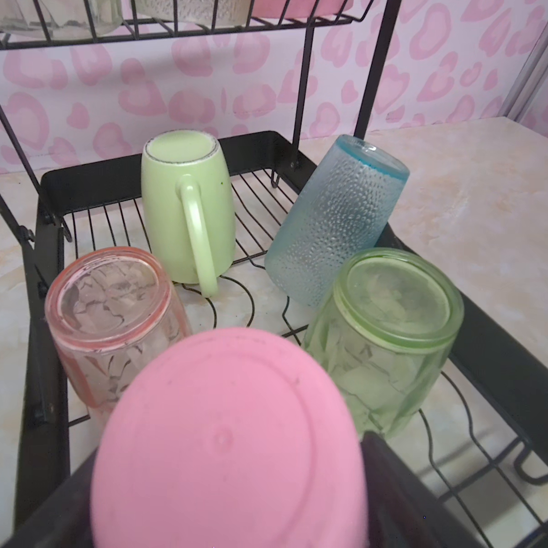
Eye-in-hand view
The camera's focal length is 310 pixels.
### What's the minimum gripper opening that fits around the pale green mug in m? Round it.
To fit around the pale green mug, the fingers should spread 0.07 m.

